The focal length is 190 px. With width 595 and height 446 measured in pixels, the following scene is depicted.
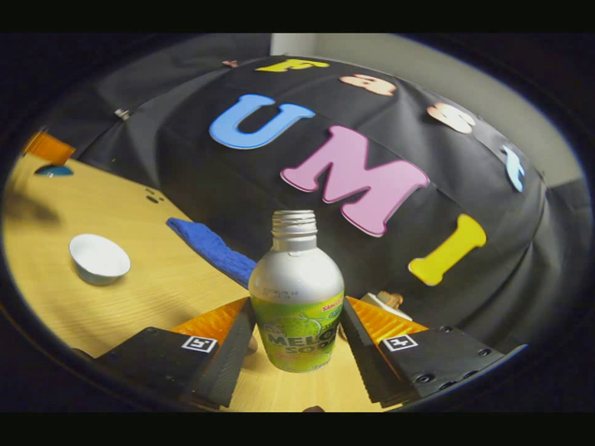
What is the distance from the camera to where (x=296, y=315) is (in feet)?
0.323

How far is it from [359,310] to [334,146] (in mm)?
521

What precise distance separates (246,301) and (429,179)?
63.7 centimetres

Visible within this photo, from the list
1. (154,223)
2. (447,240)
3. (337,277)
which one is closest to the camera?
(337,277)

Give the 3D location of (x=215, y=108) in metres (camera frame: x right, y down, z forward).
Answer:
(-0.305, -0.504, 0.510)

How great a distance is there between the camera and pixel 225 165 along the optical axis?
1.813 feet

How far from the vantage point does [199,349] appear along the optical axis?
5.4 cm

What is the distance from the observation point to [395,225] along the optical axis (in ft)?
1.664

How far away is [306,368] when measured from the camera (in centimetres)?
10.5

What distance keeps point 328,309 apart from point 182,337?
0.089 meters

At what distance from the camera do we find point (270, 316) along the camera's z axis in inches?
4.07

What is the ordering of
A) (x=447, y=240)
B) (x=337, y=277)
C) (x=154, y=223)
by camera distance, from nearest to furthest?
(x=337, y=277) → (x=154, y=223) → (x=447, y=240)

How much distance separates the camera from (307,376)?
181mm

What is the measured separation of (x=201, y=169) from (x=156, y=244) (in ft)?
1.278

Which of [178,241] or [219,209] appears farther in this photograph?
[219,209]

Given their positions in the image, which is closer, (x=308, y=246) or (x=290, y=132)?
(x=308, y=246)

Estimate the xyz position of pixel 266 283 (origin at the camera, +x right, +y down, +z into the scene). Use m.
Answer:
(-0.018, 0.040, 0.106)

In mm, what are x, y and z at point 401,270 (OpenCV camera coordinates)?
(336, 165, 513)

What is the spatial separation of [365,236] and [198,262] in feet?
1.474

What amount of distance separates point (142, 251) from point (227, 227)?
357 mm

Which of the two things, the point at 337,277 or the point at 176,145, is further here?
the point at 176,145

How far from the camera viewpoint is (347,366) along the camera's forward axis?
25.3 cm

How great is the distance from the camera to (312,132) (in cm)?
51.1
